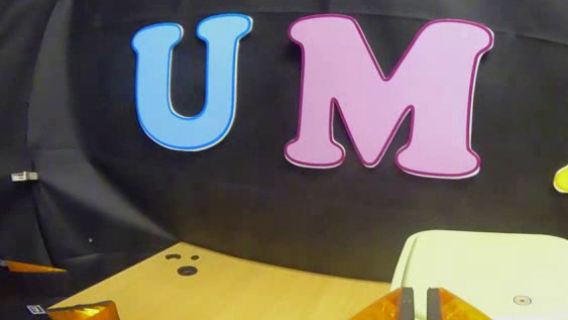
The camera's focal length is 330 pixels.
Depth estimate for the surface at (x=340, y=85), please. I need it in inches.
21.1
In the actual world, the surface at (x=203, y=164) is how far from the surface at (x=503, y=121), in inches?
24.3
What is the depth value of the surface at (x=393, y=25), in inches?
18.6
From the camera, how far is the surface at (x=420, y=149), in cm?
51.1
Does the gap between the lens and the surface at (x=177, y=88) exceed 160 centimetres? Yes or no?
no
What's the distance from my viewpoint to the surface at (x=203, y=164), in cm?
72.5
